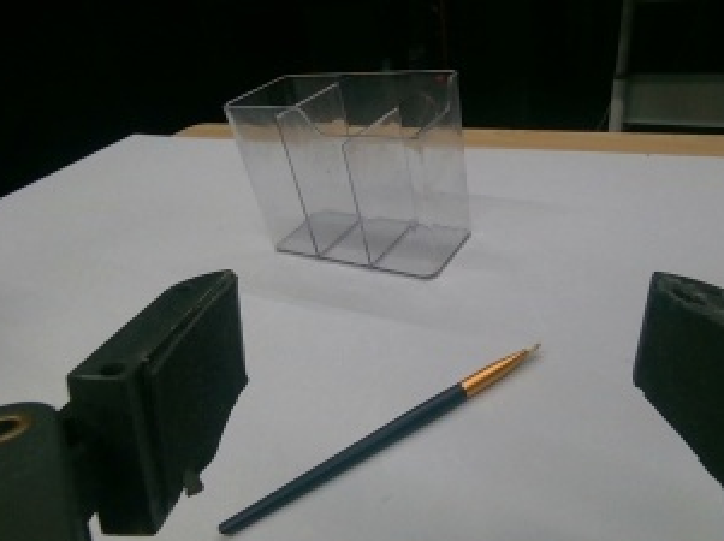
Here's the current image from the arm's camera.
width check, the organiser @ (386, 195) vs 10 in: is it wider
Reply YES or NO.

NO

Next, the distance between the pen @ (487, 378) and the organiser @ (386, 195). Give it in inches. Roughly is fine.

~4 in

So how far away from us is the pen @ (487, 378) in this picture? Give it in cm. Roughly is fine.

Around 23 cm.

